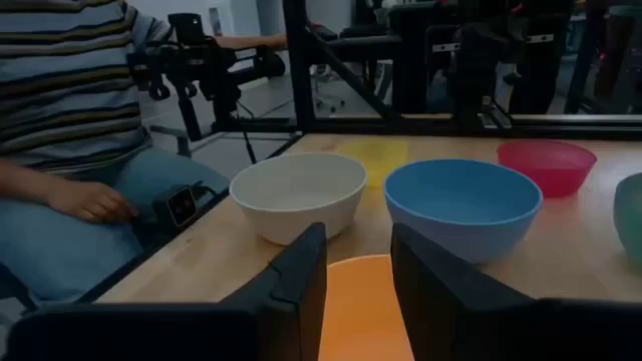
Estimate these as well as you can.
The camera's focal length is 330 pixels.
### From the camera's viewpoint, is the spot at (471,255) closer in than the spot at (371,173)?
yep

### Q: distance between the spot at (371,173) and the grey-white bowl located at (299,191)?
5.0 inches

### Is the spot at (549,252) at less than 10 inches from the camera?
nope

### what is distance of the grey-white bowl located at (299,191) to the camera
19.2 inches

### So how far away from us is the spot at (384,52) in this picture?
36.3 inches

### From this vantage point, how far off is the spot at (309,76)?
28.7 inches

